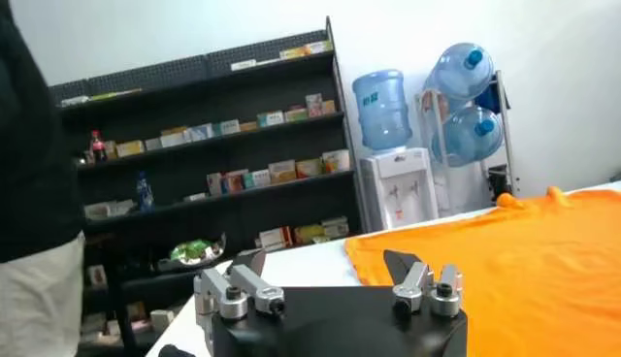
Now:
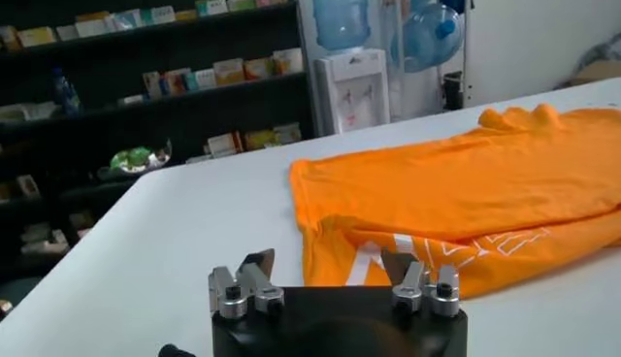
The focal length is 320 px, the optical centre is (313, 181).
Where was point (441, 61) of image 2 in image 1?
[483, 156]
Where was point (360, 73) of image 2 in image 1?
[405, 169]
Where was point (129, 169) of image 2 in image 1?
[186, 261]
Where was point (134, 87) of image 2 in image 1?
[198, 187]
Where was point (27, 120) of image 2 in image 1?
[108, 216]
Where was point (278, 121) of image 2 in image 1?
[327, 216]
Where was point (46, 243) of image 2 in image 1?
[100, 334]
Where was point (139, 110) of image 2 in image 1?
[201, 206]
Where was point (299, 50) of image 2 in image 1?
[346, 151]
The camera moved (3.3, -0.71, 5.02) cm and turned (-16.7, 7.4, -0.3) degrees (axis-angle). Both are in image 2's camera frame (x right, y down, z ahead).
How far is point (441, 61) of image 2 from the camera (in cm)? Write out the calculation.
Same point in image 1: (483, 156)
Lens distortion: small
Without the rotation = (483, 156) rotated by (16.7, -7.4, 0.3) degrees = (442, 62)
Parallax in x = 442 - 441 = 1 px, too small to triangulate
Depth by eye ~ 155.6 cm
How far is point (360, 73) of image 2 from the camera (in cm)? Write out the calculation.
Same point in image 1: (405, 169)
Lens distortion: small
Without the rotation = (405, 169) rotated by (16.7, -7.4, 0.3) degrees = (365, 74)
Parallax in x = 365 - 360 = 5 px, too small to triangulate
Depth by eye ~ 150.4 cm
